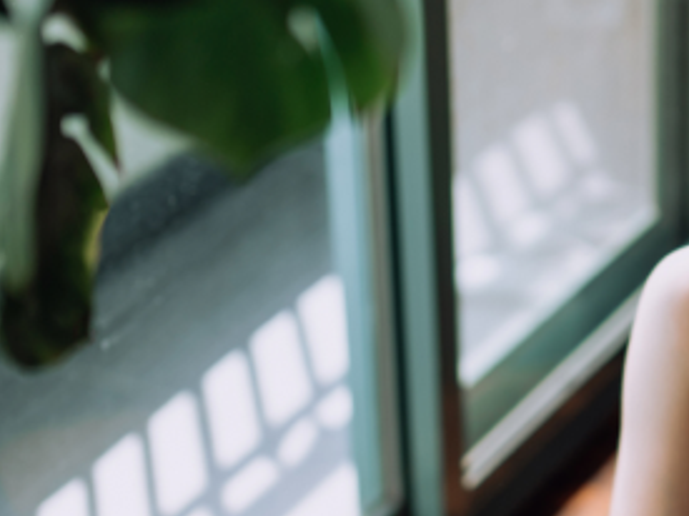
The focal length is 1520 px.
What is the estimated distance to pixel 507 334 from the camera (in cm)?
214

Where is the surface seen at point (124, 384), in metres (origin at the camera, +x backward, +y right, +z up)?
(-1.60, -0.22, -0.13)

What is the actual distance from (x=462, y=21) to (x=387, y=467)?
0.57 meters

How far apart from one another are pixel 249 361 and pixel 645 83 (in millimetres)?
949

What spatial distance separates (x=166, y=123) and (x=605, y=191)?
1929 millimetres

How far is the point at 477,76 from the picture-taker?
198 cm

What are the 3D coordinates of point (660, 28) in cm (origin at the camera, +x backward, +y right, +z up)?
(-236, 50, 37)

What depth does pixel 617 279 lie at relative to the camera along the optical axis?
2.39m

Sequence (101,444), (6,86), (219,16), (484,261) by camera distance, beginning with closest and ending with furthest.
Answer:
(219,16) < (6,86) < (101,444) < (484,261)

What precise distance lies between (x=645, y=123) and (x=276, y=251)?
3.01 feet

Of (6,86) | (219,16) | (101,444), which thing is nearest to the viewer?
(219,16)

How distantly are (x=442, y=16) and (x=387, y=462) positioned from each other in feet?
1.93

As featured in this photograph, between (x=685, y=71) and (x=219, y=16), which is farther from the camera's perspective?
(x=685, y=71)

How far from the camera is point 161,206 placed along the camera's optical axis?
1.57 m

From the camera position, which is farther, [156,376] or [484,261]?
[484,261]

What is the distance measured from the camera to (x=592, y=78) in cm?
228

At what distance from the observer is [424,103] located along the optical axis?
168 centimetres

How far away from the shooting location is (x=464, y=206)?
6.75 ft

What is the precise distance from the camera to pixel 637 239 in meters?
2.43

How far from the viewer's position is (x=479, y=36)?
6.43ft

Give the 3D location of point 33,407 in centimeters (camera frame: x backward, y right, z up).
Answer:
(-149, -29, -14)

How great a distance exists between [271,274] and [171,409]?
0.19 meters

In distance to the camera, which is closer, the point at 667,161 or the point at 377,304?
the point at 377,304
